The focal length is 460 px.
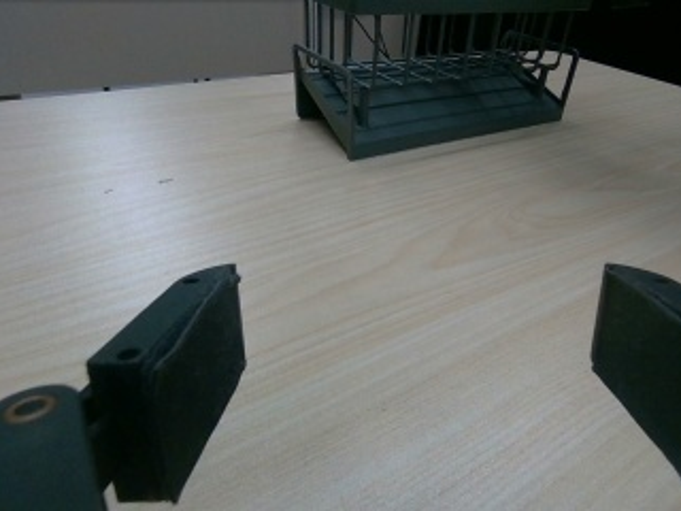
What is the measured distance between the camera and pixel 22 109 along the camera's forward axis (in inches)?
16.64

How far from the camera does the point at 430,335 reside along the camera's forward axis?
0.692 feet

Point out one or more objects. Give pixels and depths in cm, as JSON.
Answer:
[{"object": "basket", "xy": [430, 101], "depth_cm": 40.5}]

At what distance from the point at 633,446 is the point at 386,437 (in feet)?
0.31

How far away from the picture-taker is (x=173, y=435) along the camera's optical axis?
71 millimetres

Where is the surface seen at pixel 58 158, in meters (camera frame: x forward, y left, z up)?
(0.347, 0.200, 0.069)

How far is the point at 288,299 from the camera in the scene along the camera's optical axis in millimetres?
229

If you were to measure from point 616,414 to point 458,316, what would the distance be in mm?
78

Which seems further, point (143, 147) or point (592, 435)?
point (143, 147)

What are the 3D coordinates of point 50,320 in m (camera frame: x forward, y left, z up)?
(0.214, 0.127, -0.029)

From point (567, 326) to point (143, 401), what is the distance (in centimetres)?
20.5

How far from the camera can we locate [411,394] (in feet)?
0.60

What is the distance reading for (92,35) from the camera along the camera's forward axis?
159.7cm

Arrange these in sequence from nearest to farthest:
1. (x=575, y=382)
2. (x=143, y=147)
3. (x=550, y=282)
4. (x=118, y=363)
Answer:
(x=118, y=363) < (x=575, y=382) < (x=550, y=282) < (x=143, y=147)

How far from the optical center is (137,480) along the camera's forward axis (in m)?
0.07

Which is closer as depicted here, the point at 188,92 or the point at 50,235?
the point at 50,235

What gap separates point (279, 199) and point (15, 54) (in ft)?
5.49

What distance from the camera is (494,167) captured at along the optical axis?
366 millimetres
